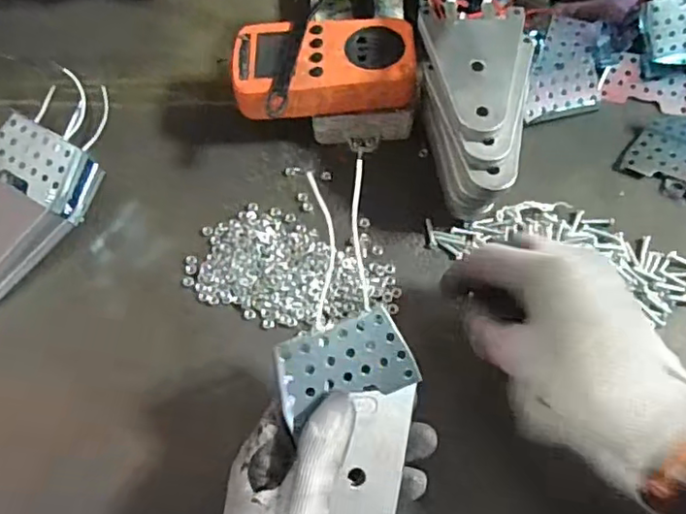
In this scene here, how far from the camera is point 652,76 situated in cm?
48.5

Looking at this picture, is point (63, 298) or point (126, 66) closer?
point (63, 298)

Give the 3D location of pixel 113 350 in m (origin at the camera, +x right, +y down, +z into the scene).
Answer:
(-0.150, 0.060, 0.399)

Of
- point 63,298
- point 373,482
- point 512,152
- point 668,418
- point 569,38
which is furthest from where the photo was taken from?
point 569,38

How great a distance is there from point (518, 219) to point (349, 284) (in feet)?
0.42

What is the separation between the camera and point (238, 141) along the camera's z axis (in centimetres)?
47.8

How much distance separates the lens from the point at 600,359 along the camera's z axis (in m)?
0.28

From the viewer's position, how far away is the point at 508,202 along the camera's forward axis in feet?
1.42

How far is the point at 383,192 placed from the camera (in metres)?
0.46

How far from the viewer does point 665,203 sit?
1.438ft

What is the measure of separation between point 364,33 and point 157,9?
23.6cm

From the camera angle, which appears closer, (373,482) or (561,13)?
(373,482)

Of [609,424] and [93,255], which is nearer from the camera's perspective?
[609,424]

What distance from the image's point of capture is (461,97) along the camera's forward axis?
0.37 metres

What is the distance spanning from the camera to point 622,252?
16.40 inches

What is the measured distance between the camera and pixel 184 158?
469 millimetres

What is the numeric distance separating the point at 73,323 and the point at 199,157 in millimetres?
153

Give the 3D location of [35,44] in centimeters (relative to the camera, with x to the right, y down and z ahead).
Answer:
(-27.0, -18.7, 52.6)

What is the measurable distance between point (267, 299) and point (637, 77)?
34.6 cm

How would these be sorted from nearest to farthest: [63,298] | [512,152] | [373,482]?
[373,482]
[512,152]
[63,298]

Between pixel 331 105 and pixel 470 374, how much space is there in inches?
8.05

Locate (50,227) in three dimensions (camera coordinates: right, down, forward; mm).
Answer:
(-196, -20, 406)

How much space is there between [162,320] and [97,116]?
0.18m
